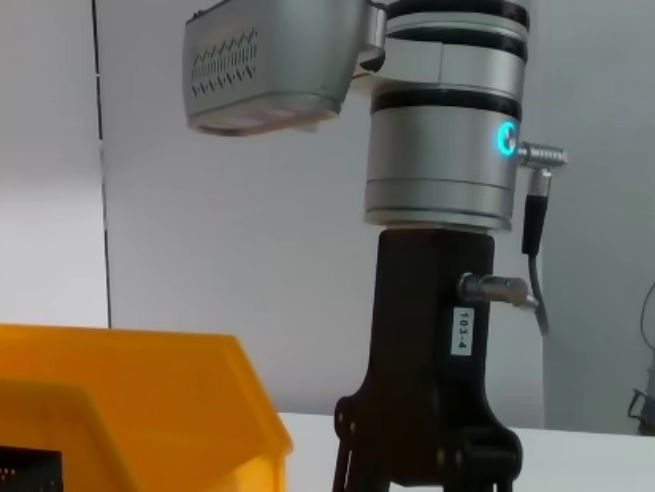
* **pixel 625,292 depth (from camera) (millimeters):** 2406
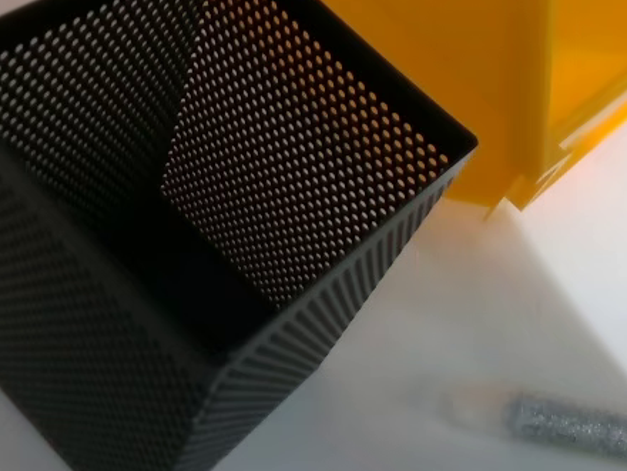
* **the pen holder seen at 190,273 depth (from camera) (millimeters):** 254
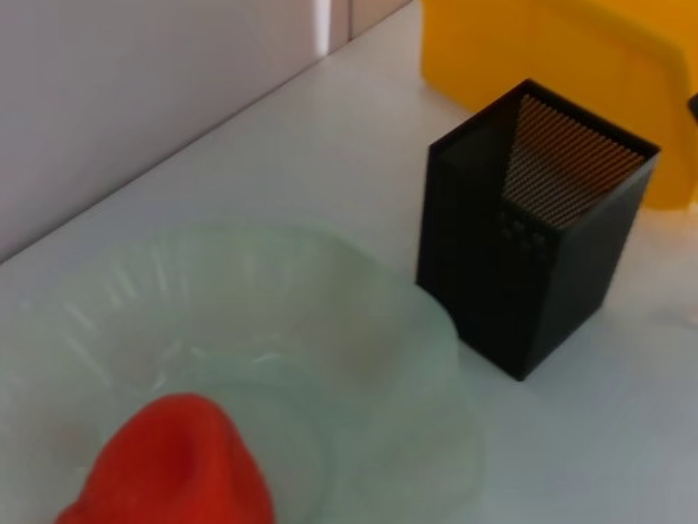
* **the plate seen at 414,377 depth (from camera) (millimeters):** 379
